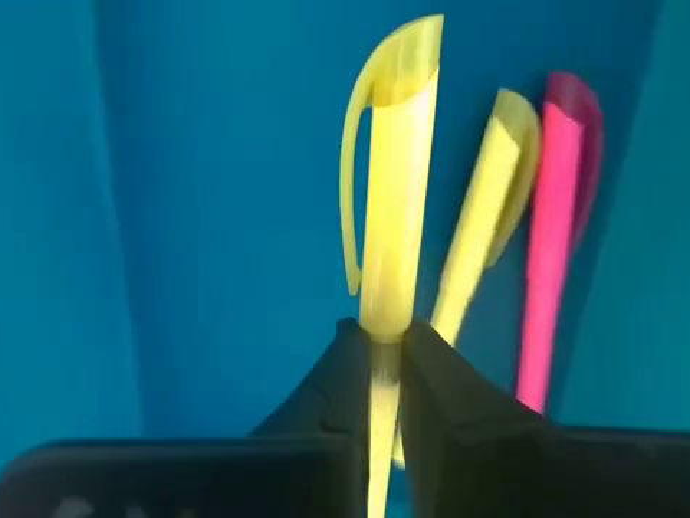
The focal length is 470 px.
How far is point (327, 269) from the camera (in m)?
0.165
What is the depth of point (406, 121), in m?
0.082
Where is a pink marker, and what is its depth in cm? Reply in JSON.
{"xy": [571, 150], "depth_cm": 13.0}
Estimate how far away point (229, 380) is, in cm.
18.5
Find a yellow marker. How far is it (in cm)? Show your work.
Position in the image: (506, 158)
Endpoints: (462, 212), (514, 228)
Apparent span = √((514 - 462)² + (228 - 212)²) = 54 px
Physical span ≈ 1.7 cm
Depth = focal length × physical span / apparent span = 470 × 1.7 / 54 = 14.8 cm
